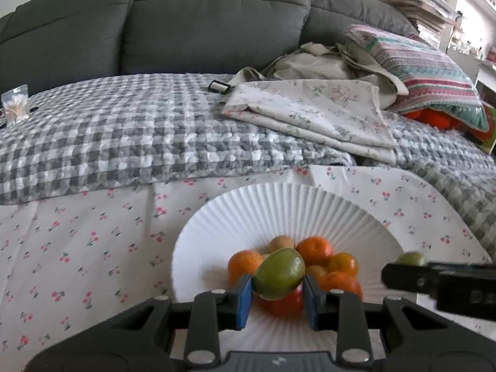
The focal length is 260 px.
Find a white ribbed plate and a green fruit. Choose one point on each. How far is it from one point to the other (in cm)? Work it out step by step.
White ribbed plate: at (245, 217), depth ≈ 26.3 cm
Green fruit: at (280, 273), depth ≈ 13.9 cm
Offset across the image ≈ 4.6 cm
Depth offset = 26.3 − 13.9 = 12.4 cm
Straight-line distance = √(offset across the image² + depth offset²) = √(4.6² + 12.4²) = 13.2 cm
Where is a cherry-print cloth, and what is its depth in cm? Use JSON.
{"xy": [79, 258], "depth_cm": 21.6}
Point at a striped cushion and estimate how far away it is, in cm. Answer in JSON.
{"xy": [437, 84], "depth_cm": 49.0}
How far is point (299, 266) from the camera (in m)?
0.146
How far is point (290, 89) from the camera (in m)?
0.508
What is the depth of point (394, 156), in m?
0.418
